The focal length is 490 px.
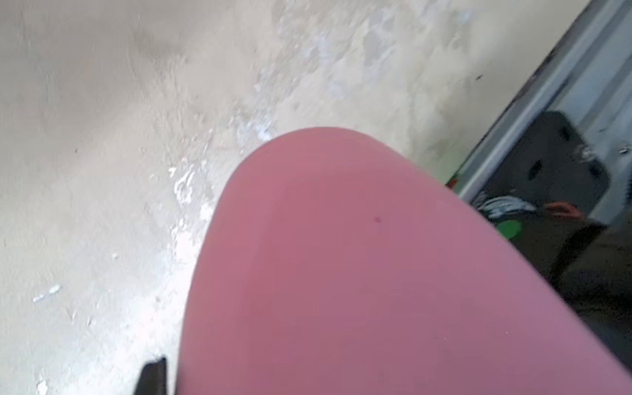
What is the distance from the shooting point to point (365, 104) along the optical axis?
0.334m

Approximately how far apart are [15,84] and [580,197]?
385mm

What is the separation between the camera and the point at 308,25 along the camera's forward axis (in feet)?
1.009

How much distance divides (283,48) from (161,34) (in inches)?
3.03

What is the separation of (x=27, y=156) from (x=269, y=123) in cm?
14.3

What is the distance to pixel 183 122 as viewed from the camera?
27.6 centimetres

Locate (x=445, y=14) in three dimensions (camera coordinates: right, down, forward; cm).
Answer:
(8.3, -11.7, 35.4)

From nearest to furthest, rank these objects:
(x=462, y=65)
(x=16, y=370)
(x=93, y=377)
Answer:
(x=16, y=370) → (x=93, y=377) → (x=462, y=65)

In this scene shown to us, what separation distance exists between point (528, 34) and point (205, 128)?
9.60 inches

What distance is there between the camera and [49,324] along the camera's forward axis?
25.5 cm

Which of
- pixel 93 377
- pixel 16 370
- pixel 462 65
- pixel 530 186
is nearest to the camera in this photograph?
pixel 16 370

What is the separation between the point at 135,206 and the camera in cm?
26.9

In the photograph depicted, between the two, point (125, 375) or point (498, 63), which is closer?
point (125, 375)

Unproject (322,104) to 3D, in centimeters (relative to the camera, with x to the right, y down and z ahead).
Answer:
(0.2, -5.5, 31.9)

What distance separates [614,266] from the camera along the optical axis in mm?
261

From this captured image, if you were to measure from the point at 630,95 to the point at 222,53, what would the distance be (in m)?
0.317

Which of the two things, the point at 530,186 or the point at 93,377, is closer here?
the point at 93,377

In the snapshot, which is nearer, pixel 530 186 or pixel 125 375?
pixel 125 375

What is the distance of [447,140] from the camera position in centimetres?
36.7

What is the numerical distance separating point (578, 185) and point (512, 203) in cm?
6.3

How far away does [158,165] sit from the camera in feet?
0.895

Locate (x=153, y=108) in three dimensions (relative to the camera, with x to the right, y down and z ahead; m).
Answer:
(-0.092, -0.047, 0.267)

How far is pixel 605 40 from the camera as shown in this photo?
1.382ft
